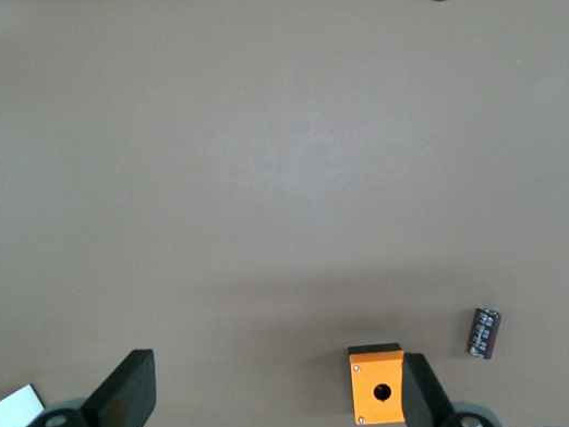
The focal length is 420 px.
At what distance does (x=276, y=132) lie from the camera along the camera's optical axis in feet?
1.898

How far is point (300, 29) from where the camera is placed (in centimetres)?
57.2

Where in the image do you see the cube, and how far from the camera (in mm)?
(379, 387), 525 mm

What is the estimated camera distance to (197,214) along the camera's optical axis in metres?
0.591

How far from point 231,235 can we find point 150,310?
155 millimetres

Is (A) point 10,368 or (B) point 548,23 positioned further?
(A) point 10,368

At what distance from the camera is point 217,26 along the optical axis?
0.582 m

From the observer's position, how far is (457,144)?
0.558 meters

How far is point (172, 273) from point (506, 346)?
471 millimetres

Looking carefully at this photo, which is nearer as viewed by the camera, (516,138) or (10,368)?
(516,138)

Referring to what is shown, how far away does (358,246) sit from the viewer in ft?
1.882

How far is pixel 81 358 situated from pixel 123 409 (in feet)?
1.829

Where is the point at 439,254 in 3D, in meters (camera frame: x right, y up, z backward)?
(0.212, -0.056, -0.564)

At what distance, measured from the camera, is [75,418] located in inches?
4.42

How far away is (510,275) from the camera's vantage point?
0.557 metres

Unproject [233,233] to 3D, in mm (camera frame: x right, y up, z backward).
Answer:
(-69, -28, -587)

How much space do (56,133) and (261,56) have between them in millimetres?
306
